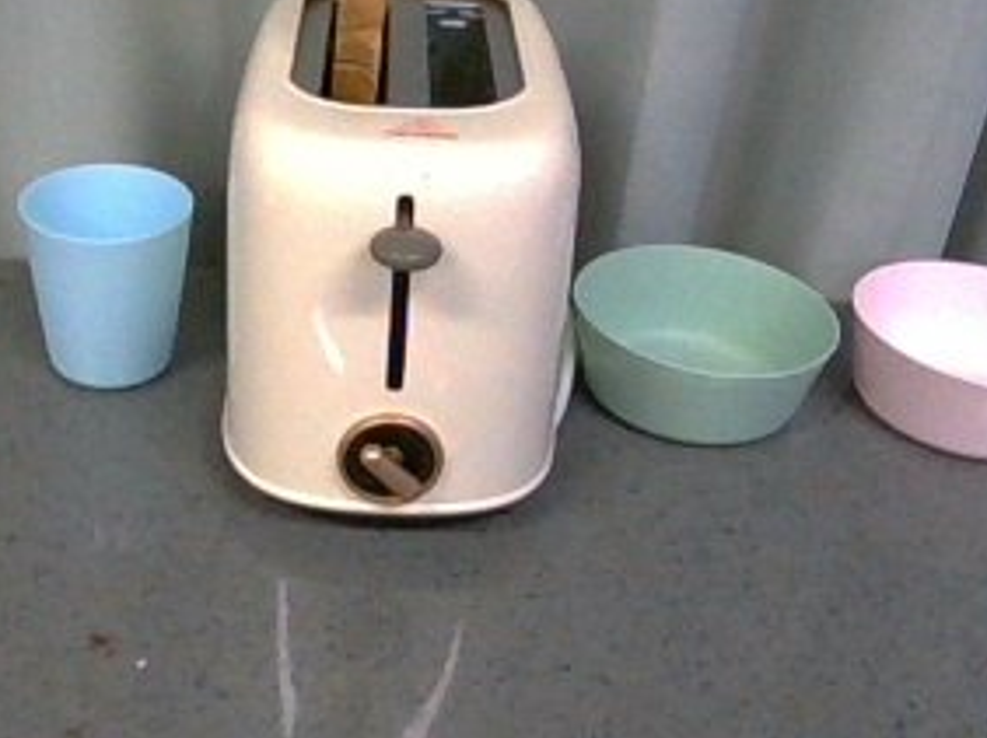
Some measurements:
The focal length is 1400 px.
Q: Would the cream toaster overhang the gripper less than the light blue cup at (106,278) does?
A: no
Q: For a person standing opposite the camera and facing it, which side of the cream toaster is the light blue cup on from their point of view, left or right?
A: right
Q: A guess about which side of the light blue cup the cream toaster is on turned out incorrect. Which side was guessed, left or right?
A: left
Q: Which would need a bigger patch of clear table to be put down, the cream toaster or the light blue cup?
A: the cream toaster
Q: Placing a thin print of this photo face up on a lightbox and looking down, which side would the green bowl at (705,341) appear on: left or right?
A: right
